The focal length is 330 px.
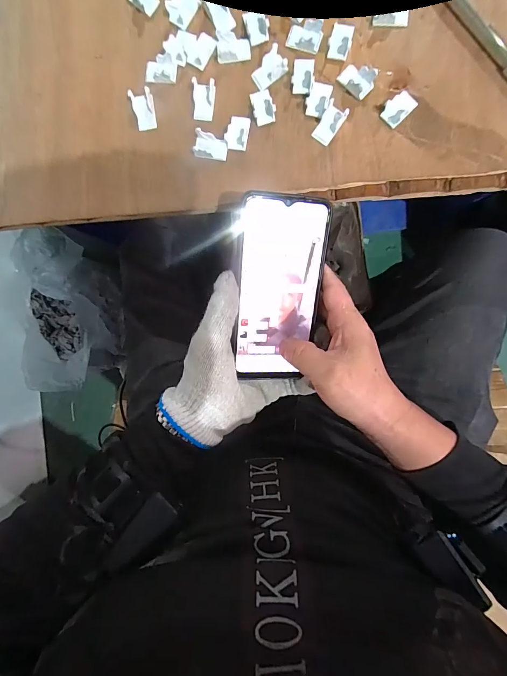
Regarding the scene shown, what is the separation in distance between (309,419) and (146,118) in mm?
365

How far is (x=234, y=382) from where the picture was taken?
0.988 ft

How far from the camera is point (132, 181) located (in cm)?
32.4

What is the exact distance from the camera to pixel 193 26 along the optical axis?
310 mm

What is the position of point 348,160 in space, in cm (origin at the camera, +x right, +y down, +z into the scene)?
(8.7, -16.3, 30.3)

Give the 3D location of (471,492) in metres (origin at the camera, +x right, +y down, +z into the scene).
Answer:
(0.168, 0.119, 0.256)

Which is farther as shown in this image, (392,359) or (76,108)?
(392,359)

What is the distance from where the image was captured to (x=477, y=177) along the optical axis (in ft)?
0.969

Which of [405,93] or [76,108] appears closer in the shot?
[405,93]

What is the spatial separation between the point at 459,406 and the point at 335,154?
0.964 ft

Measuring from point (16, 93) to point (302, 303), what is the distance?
0.353 meters

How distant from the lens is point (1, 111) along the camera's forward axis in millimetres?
333

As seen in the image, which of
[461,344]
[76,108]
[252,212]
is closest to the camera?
[252,212]

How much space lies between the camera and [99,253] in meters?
0.781

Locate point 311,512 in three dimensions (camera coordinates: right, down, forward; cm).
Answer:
(4.7, 14.1, 26.9)

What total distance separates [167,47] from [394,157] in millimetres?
230

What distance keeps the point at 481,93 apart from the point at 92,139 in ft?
1.180

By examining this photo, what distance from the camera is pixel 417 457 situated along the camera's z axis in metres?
0.255

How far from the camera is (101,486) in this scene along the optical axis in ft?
0.902

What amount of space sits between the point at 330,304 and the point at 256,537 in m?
0.192

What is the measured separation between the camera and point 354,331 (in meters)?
0.269

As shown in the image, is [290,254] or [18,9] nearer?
[290,254]

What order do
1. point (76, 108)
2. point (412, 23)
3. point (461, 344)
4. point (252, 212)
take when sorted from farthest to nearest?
point (461, 344), point (76, 108), point (412, 23), point (252, 212)
